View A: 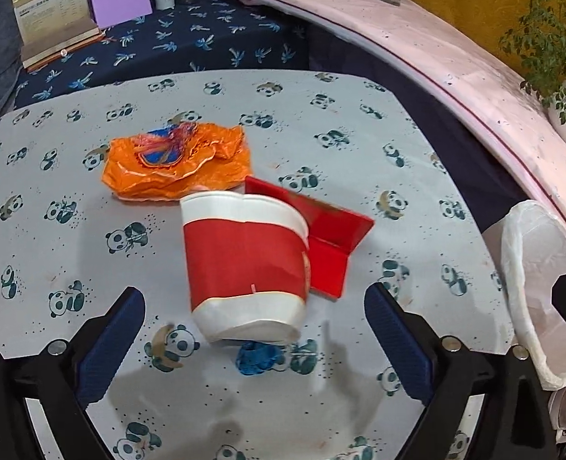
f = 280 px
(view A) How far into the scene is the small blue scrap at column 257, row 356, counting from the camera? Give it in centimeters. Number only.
14.9
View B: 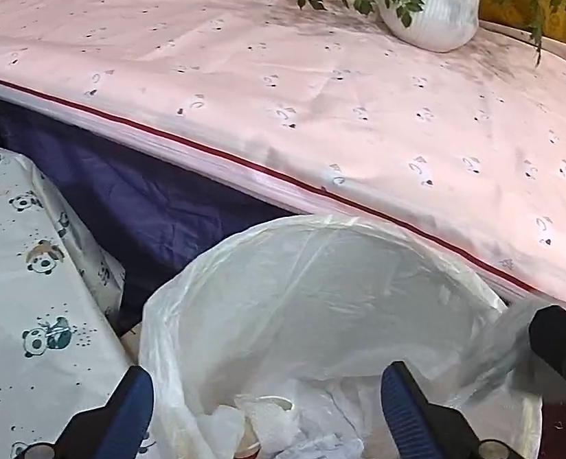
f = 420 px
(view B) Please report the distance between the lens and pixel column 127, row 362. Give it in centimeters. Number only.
24.2
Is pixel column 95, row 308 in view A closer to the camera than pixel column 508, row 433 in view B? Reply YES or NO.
YES.
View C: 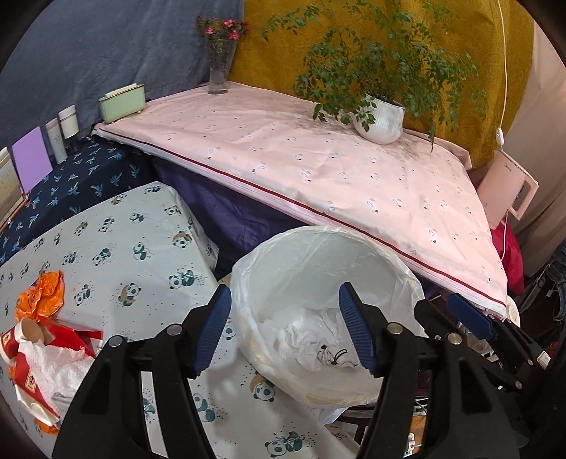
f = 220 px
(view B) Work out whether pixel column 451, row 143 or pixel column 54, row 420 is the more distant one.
pixel column 451, row 143
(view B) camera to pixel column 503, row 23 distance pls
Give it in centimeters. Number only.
71.1
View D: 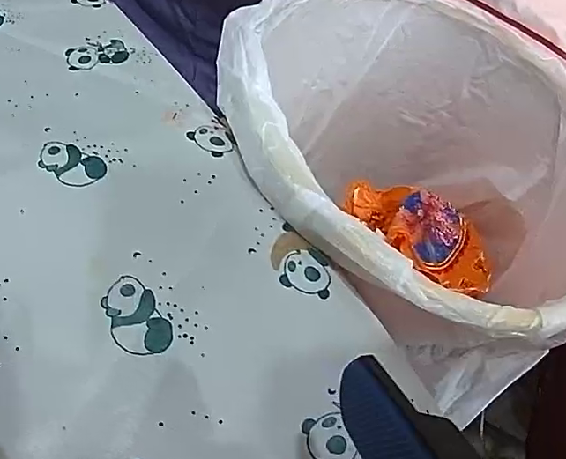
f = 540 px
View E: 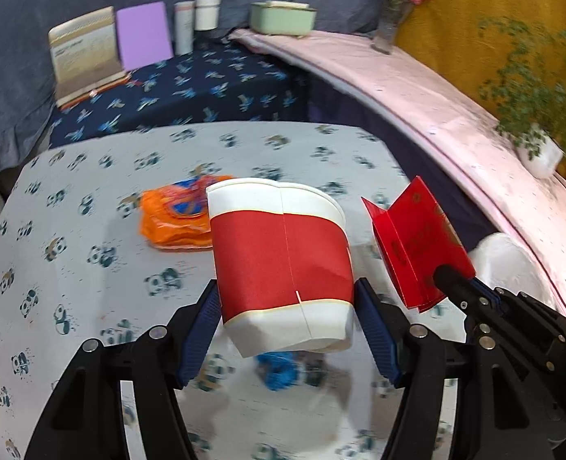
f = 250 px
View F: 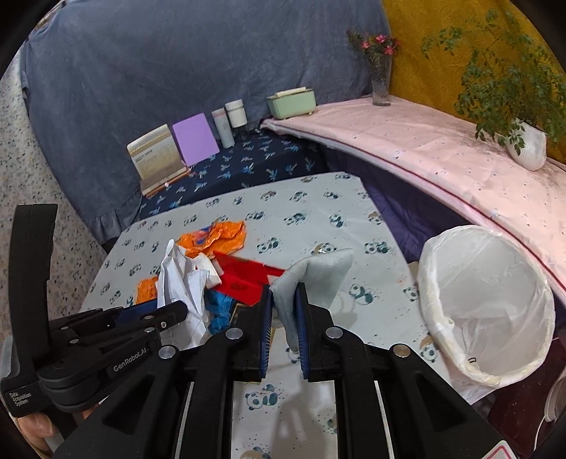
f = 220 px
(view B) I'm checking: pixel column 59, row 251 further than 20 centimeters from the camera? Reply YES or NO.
YES.
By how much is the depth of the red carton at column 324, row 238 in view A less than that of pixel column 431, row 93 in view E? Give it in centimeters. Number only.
36.1
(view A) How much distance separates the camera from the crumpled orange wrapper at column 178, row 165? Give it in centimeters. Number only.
20.4
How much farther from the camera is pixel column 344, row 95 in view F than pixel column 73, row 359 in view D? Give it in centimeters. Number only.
80.9
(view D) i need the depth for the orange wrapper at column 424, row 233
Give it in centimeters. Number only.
38.3
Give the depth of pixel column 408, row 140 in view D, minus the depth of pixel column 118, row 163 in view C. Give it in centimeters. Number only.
-10.1
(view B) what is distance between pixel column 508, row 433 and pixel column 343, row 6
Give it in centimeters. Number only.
68.1
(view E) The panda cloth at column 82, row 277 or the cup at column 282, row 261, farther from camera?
panda cloth
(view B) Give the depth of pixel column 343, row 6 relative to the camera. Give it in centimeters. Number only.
66.1
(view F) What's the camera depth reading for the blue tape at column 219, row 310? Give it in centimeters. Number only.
25.4
